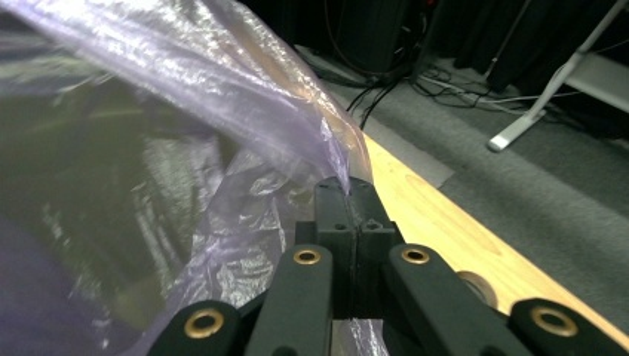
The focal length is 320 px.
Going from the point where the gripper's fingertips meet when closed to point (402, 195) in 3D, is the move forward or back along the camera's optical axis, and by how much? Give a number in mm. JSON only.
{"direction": "forward", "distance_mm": 276}

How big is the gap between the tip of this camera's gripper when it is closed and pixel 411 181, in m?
0.314

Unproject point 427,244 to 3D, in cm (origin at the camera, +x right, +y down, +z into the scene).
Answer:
(12.3, 7.1, 34.8)

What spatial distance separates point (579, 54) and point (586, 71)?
0.310 feet

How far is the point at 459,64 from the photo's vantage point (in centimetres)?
190.0

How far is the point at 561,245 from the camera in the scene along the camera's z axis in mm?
1165

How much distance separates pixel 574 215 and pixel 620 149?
2.079 feet

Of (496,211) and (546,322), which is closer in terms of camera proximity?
(546,322)

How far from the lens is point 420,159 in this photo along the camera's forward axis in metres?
1.381

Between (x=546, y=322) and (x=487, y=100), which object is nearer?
(x=546, y=322)

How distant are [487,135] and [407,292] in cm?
169.6

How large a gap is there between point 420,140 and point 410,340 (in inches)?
58.53

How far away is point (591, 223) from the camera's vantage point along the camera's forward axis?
49.09 inches

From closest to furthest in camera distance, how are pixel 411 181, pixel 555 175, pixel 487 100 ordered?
pixel 411 181, pixel 555 175, pixel 487 100

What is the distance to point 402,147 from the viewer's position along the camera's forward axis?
4.643ft

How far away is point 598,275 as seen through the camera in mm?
1102

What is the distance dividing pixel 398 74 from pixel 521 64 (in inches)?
26.06

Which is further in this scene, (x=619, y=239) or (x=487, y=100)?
(x=487, y=100)

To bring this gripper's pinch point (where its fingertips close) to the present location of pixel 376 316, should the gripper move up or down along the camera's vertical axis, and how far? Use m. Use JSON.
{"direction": "down", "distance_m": 0.028}

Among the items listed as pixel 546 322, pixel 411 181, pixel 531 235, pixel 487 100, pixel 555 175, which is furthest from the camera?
pixel 487 100

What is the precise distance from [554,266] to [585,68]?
35.18 inches

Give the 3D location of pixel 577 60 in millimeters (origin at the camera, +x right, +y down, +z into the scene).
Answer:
(1119, -500, 1356)

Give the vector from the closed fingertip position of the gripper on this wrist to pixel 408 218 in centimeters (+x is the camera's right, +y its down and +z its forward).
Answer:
(9.9, 4.0, 25.4)

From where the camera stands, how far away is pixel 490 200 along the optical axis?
4.165 feet

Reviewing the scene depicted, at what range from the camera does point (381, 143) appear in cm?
142.2

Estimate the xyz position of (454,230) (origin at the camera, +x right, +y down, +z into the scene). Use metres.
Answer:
(0.159, 0.060, 0.363)

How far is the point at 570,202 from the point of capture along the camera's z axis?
51.55 inches
